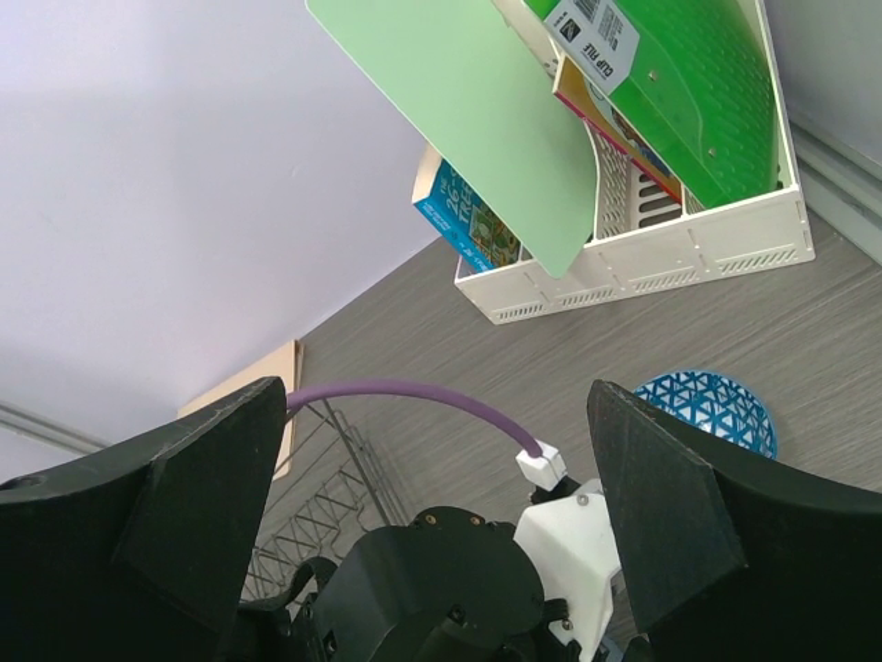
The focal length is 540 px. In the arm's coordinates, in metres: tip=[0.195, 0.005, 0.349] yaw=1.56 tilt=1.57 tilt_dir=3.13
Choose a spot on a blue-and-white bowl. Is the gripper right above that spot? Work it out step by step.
Blue-and-white bowl: pixel (706, 408)
Where the gripper would land: (741, 618)
Offset right in the picture ≈ 0.026 m, after correcting for the viewing angle (in raw pixels, the point is left of the landing spot)
Offset up in the picture ≈ 0.141 m
Picture right, in the arm's axes = (cos(yaw), sin(yaw)) = (cos(1.56), sin(1.56)) = (0.011, 1.000)
Picture up, in the arm's axes = (-sin(yaw), cos(yaw)) = (-1.000, 0.011)
Move = offset right * picture right + offset up * picture up = 0.026 * (0.011, 1.000) + 0.141 * (-1.000, 0.011) = (-0.141, 0.028) m
Target = tip + move = (0.195, 0.005) + (-0.141, 0.028) = (0.054, 0.033) m
Distance to move = sqrt((-0.141)^2 + 0.028^2) = 0.144 m
Lined up (within 0.02 m)? 0.144 >= 0.02, so no
